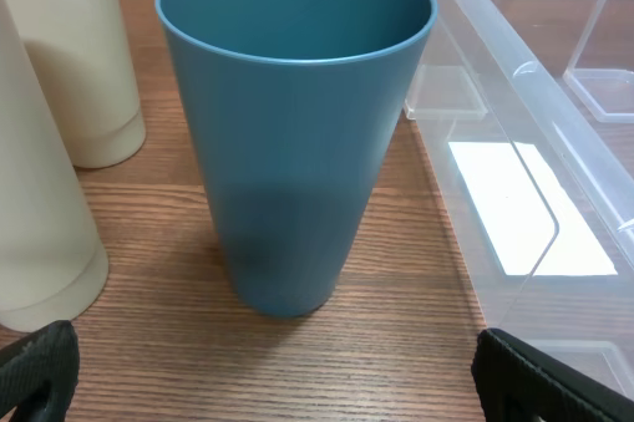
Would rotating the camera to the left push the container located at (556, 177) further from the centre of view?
yes
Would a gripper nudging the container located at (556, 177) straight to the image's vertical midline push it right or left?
left
